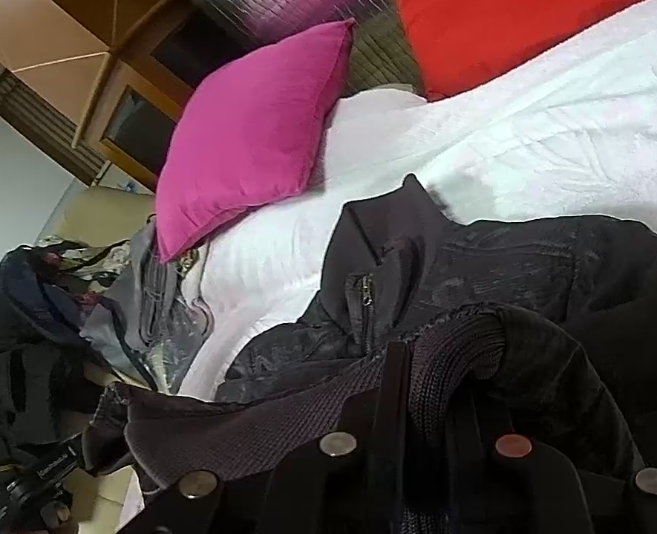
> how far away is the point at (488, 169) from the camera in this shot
~41.5 cm
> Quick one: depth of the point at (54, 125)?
~368.6 cm
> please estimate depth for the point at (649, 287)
~20.3 cm
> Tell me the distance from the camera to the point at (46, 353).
~74.6 cm
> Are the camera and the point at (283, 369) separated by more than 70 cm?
no
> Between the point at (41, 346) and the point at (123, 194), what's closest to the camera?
the point at (41, 346)
